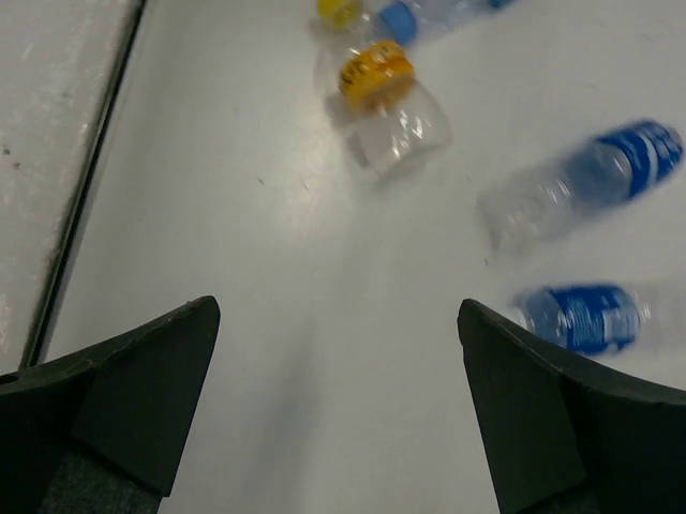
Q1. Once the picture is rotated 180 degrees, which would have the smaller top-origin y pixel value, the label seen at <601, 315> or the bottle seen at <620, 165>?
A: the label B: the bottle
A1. A

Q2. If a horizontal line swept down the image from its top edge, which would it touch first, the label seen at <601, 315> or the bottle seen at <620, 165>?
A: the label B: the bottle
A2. B

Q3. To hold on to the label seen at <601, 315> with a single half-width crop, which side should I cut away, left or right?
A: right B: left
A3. B

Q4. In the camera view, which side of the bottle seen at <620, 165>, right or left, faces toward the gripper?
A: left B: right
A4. A

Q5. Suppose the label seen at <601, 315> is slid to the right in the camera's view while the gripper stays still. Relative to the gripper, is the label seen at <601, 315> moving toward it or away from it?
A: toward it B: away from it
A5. B

